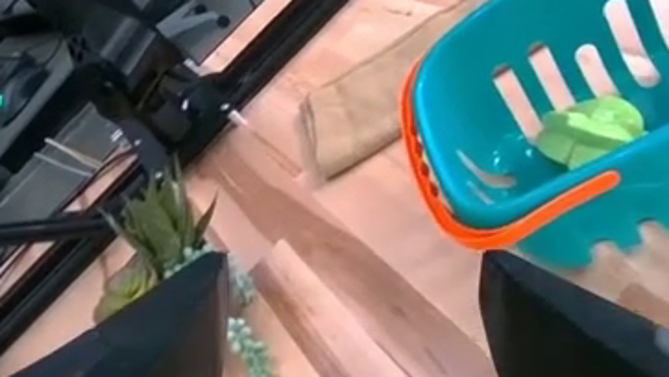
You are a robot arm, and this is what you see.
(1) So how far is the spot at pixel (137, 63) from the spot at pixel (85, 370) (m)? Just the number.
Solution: 0.601
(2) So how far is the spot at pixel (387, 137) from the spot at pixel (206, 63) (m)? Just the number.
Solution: 0.396
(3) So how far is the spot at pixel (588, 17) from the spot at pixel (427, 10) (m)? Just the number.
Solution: 0.232
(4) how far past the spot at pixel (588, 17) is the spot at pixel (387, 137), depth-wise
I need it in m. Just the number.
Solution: 0.124
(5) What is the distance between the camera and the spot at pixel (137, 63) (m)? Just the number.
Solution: 0.615
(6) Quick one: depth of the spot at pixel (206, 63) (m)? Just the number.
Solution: 0.810
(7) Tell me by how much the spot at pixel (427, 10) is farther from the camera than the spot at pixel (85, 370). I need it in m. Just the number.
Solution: 0.532
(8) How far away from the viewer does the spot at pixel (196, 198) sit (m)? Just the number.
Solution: 0.627
